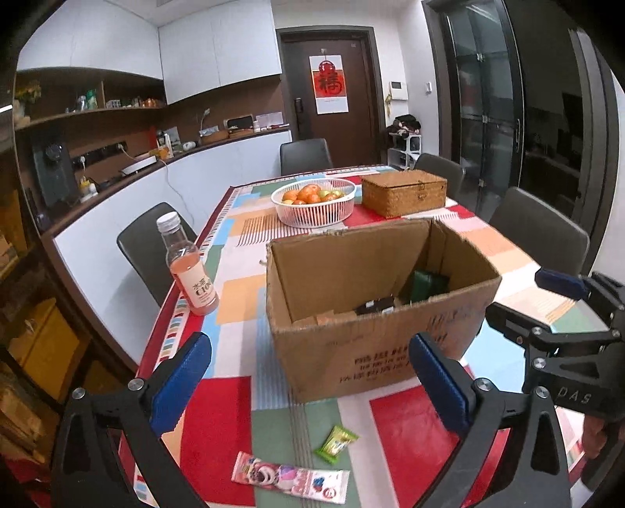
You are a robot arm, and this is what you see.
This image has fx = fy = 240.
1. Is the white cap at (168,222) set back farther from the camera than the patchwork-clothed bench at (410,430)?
Yes.
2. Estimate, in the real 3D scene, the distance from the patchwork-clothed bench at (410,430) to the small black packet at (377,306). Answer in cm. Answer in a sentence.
I'd say 19.4 cm.
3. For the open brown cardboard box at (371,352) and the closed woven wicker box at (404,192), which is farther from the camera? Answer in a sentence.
The closed woven wicker box is the farther one.
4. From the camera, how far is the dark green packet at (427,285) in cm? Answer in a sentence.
I'd estimate 29.8 cm.
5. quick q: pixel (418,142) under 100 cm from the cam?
No.
